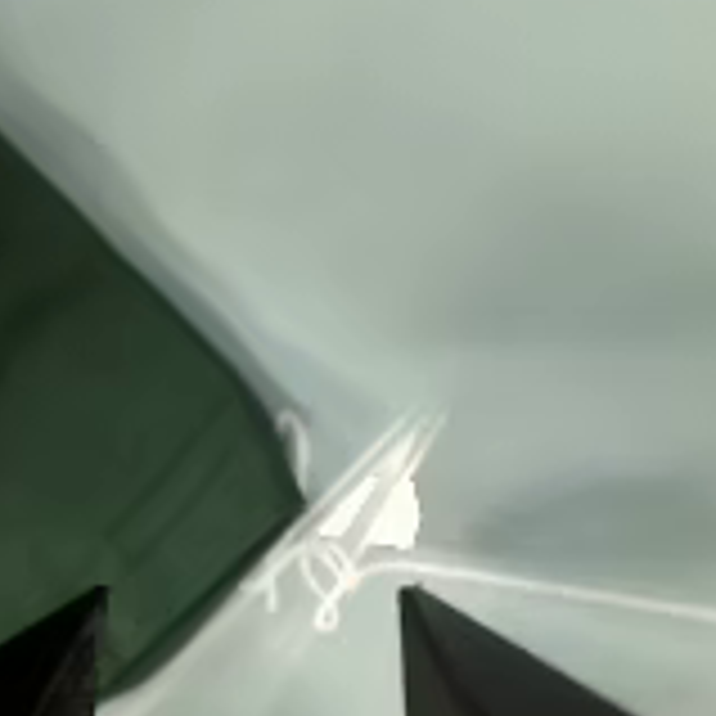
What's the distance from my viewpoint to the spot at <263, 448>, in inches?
7.5 inches
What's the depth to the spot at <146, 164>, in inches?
6.9 inches
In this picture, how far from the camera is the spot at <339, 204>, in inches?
6.3 inches
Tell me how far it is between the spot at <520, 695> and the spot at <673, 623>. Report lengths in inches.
1.3 inches
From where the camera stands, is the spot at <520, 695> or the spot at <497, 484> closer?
The spot at <520, 695>
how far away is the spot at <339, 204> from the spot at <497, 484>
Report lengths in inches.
2.0 inches
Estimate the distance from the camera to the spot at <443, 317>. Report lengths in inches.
6.3 inches
